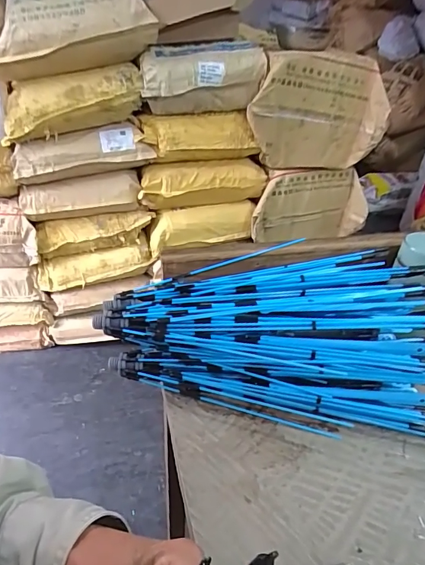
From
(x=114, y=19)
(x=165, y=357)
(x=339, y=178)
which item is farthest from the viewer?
(x=339, y=178)

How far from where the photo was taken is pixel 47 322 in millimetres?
1435

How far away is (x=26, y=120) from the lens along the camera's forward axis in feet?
3.679

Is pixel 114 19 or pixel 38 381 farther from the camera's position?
pixel 38 381

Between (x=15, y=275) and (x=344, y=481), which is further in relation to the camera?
(x=15, y=275)

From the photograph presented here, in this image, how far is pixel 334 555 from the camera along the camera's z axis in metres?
0.291

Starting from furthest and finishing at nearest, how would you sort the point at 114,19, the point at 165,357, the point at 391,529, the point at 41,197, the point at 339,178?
1. the point at 339,178
2. the point at 41,197
3. the point at 114,19
4. the point at 165,357
5. the point at 391,529

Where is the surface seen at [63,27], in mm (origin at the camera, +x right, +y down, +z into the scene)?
(-383, -638, 1055)

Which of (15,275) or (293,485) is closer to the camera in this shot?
(293,485)

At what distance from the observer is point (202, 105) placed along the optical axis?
1.271 meters

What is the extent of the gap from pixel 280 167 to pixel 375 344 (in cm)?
111.0

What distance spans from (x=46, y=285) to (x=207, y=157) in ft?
2.288

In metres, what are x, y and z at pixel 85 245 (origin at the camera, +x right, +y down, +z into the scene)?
(-0.439, -0.120, 1.371)

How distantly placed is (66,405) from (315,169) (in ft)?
3.710

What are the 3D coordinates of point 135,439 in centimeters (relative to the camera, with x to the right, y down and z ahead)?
(-24.3, 49.6, 121.4)

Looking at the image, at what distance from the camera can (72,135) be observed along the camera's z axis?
121.2 cm

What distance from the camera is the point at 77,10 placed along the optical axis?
3.595 ft

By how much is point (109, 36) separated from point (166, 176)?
0.398 m

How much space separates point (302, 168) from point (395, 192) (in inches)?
49.36

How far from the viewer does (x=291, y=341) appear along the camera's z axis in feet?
1.234

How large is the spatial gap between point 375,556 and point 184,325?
0.229 meters

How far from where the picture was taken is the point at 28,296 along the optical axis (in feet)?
4.471

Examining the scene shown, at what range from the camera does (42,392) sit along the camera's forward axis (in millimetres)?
1315
